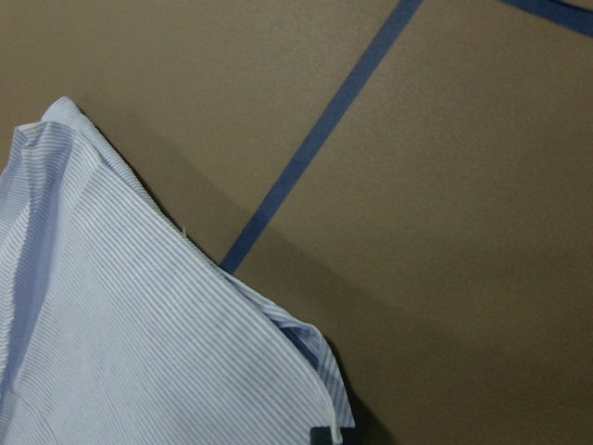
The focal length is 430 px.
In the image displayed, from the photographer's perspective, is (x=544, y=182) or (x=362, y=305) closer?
(x=544, y=182)

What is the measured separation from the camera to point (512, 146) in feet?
0.544

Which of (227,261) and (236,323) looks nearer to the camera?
(236,323)

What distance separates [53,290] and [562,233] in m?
0.280

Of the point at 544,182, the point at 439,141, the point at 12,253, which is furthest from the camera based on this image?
the point at 12,253

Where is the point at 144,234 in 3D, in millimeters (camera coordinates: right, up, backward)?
(-83, -7, -230)

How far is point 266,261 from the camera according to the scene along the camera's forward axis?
8.34 inches

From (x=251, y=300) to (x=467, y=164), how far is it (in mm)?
113

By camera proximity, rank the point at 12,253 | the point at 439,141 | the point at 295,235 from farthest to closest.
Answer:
1. the point at 12,253
2. the point at 295,235
3. the point at 439,141

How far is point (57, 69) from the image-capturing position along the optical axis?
32.9 cm

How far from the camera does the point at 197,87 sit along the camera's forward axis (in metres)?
0.253

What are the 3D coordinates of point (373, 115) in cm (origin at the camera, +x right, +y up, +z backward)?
(3.5, 4.8, -19.6)

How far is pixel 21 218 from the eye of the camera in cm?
29.0

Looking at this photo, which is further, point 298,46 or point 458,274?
point 298,46

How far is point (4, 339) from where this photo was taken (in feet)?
0.955

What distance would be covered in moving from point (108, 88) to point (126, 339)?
0.564 ft

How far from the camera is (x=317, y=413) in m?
0.175

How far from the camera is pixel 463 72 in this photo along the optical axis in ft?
0.588

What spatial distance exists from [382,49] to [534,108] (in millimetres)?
72

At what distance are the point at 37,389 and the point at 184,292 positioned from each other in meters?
0.149

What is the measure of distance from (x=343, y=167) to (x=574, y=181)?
9.1 centimetres

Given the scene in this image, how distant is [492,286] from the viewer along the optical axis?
16.2 centimetres

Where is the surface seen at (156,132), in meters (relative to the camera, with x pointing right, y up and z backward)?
(-0.087, 0.055, -0.264)
